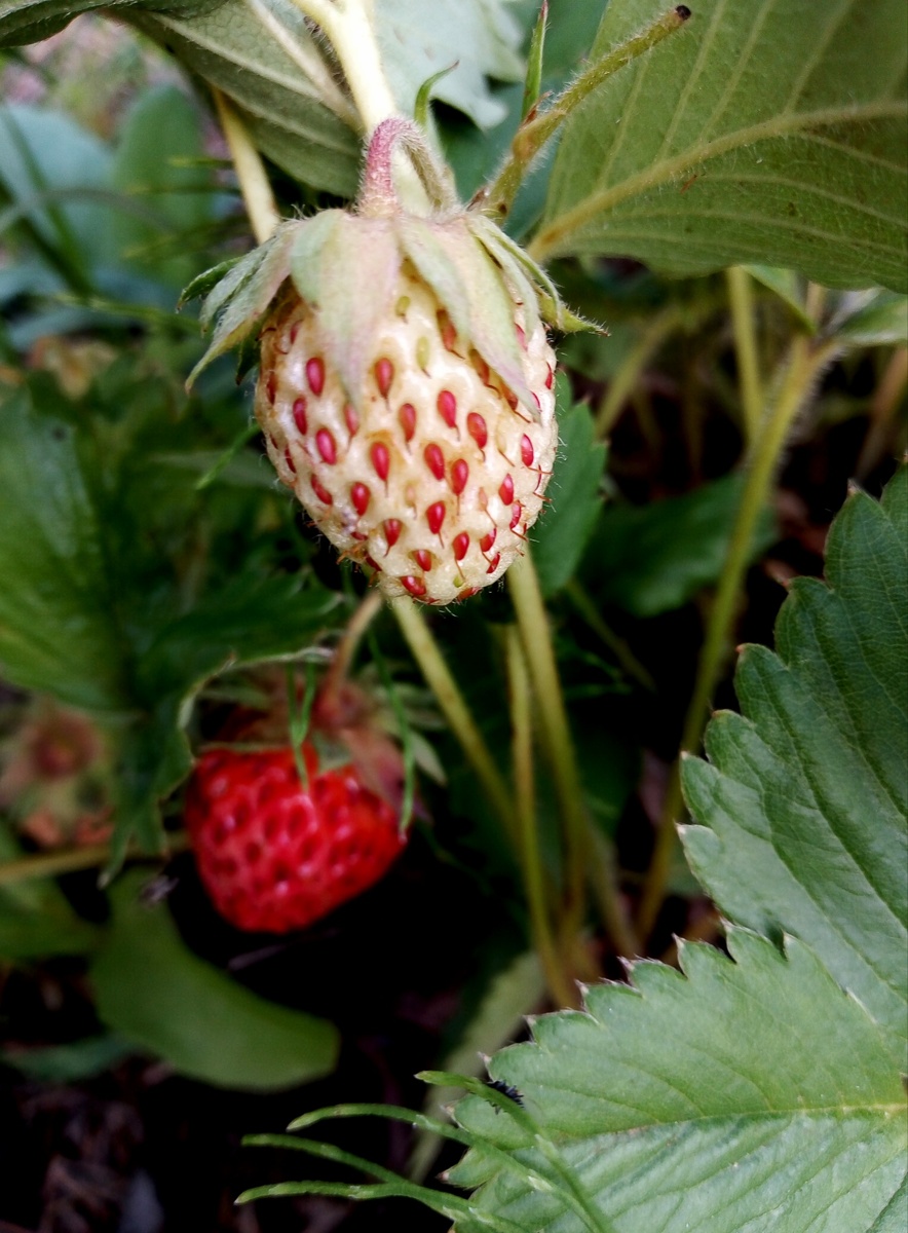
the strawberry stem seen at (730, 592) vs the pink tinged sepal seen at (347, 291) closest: pink tinged sepal
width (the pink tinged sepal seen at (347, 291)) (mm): 6
